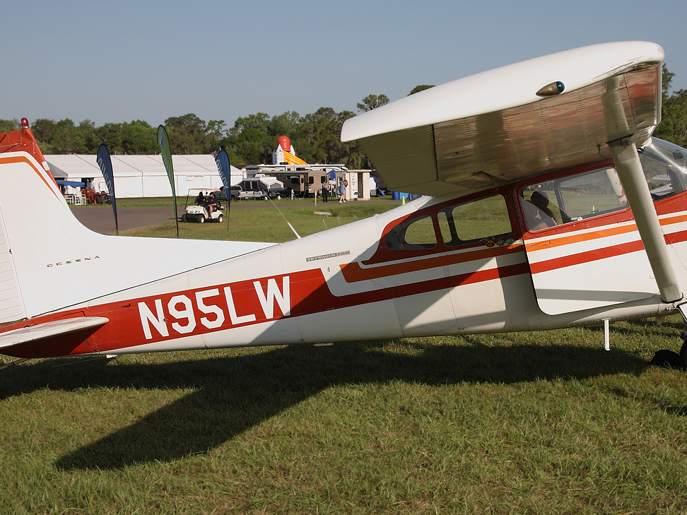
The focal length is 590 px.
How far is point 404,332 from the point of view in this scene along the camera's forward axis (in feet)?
18.8

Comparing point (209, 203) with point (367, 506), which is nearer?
point (367, 506)

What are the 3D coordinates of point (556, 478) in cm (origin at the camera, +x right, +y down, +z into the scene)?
(148, 154, 397)

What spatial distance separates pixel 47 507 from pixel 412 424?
8.99ft

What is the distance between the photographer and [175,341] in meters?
6.15

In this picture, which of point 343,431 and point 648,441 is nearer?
point 648,441

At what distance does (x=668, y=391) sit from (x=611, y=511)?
7.50ft

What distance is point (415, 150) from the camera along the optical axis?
3.72m

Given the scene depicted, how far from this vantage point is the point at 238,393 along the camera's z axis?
21.1 feet

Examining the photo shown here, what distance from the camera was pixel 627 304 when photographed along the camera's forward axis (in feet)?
16.7

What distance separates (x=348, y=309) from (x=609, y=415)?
2.57 meters

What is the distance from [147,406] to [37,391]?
1538 mm

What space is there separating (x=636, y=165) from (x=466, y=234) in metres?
1.69

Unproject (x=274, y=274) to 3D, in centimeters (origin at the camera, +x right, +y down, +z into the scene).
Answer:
(-66, 17, 596)

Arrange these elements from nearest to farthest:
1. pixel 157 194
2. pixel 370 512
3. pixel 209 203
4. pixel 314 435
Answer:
pixel 370 512, pixel 314 435, pixel 209 203, pixel 157 194

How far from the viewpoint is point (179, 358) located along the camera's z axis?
8.16 m

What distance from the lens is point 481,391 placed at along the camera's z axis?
231 inches

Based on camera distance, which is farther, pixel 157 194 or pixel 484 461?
pixel 157 194

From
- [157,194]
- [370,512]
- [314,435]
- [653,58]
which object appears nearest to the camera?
[653,58]

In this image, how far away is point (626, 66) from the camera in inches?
116

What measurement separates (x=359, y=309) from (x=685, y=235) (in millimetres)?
3060

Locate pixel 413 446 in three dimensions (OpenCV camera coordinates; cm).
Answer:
(57, 151, 469)

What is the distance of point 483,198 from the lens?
5.40 m
